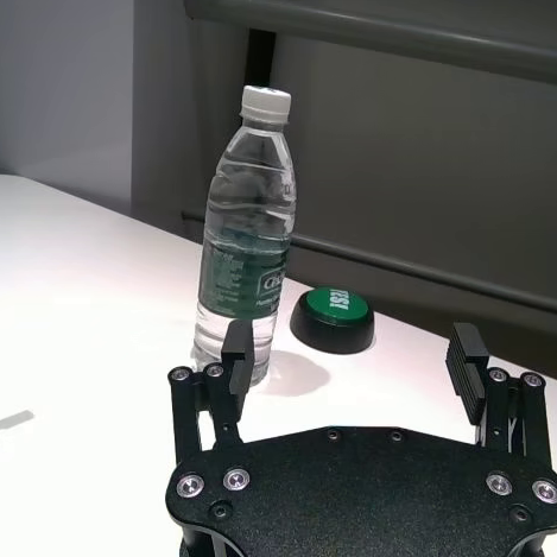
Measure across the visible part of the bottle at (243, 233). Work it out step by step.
Physical size ≈ 5.7 cm
Edge pixels: (205, 228), (289, 240)
Size in pixels = √((289 - 205)² + (240 - 228)²) = 85 px
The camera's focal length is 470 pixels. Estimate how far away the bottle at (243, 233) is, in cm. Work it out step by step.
Distance = focal length · physical size / size in pixels = 470 · 5.7 / 85 = 31.5 cm
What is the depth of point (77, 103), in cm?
64.5
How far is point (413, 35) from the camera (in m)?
0.644
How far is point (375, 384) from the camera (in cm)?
40.8
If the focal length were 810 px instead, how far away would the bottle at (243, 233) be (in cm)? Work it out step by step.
Distance = focal length · physical size / size in pixels = 810 · 5.7 / 85 = 54.3 cm
